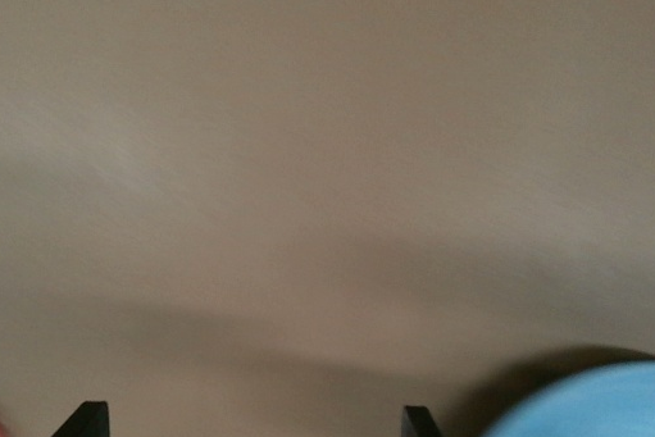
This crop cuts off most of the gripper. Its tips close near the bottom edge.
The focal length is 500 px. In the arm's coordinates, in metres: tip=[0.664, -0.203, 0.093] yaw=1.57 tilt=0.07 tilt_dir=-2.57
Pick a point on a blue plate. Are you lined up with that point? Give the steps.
Blue plate: pixel (606, 433)
Spot straight below the gripper: (275, 354)
Gap right in the picture ~ 0.169 m
Gap up in the picture ~ -0.042 m
Picture right, in the arm's axes = (cos(yaw), sin(yaw)) = (cos(1.57), sin(1.57)) = (0.001, 1.000)
Picture up, in the arm's axes = (-sin(yaw), cos(yaw)) = (-1.000, 0.001)
Move = gap right * picture right + gap up * picture up = 0.169 * (0.001, 1.000) + (-0.042) * (-1.000, 0.001) = (0.042, 0.169) m
Target = tip + move = (0.664, -0.203) + (0.042, 0.169) = (0.706, -0.034) m
Length of the move = sqrt(0.042**2 + 0.169**2) = 0.174 m
Lined up (within 0.02 m)? 0.174 >= 0.02, so no
